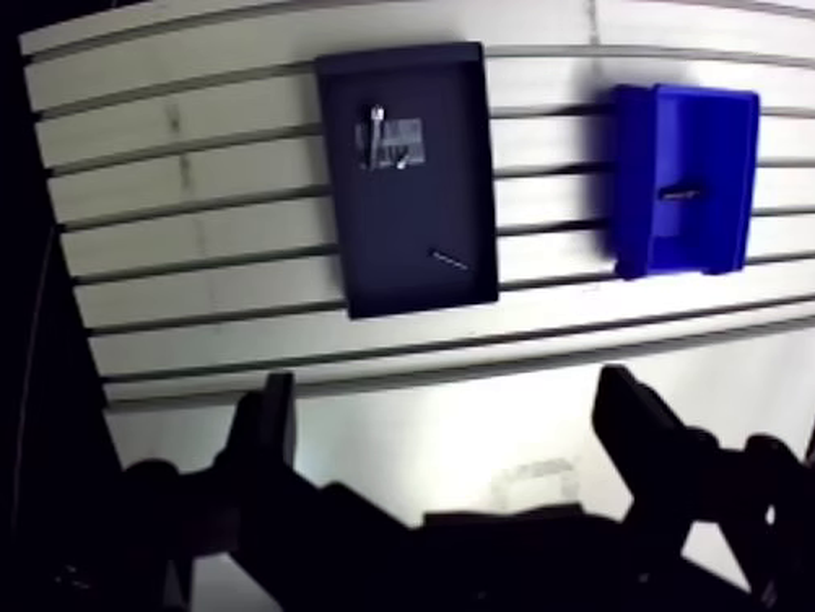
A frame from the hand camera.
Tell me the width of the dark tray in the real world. 128 millimeters.
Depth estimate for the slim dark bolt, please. 509 millimeters.
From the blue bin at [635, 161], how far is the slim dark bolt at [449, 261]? 175 millimeters.
